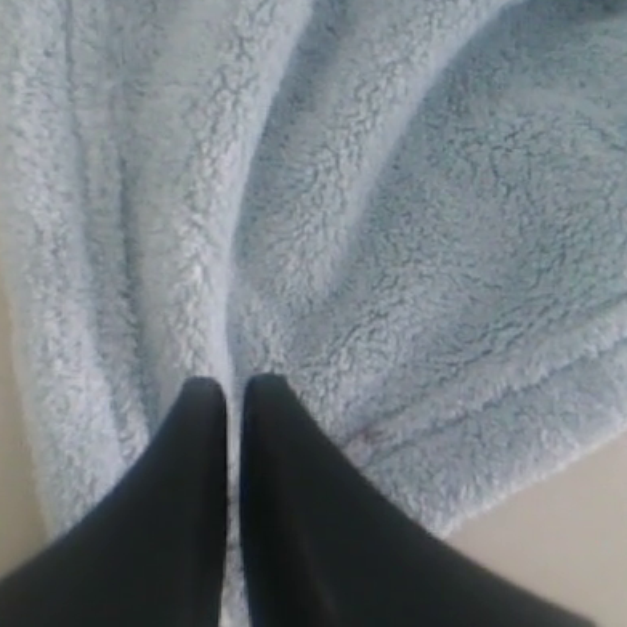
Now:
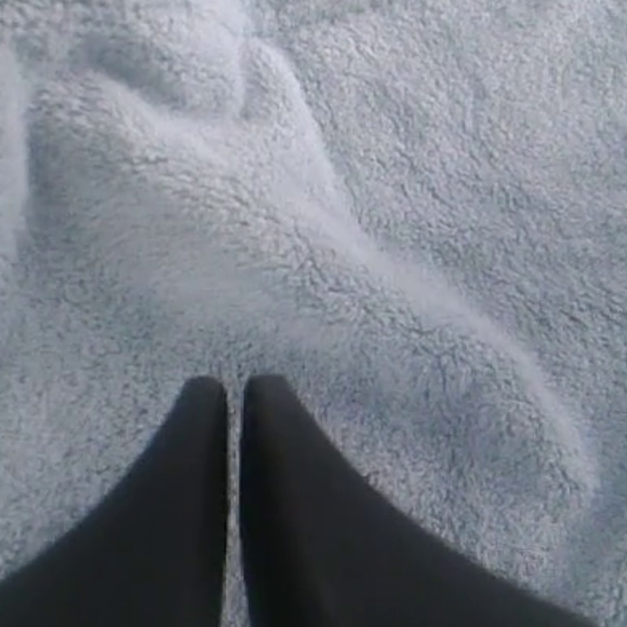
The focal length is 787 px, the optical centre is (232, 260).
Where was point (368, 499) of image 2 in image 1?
on the gripper
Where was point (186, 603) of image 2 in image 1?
on the gripper
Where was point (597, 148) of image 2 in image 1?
out of view
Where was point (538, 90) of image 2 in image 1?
out of view
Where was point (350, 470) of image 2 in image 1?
on the gripper
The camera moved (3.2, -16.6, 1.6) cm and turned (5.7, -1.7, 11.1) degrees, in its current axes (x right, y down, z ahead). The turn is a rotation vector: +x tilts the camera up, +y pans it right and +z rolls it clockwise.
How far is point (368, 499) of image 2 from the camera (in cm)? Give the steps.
Same point in image 1: it moves with the camera, so can't triangulate
Estimated depth ≈ 8.1 cm
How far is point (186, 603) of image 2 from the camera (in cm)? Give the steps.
Same point in image 1: it moves with the camera, so can't triangulate
Estimated depth ≈ 5.9 cm
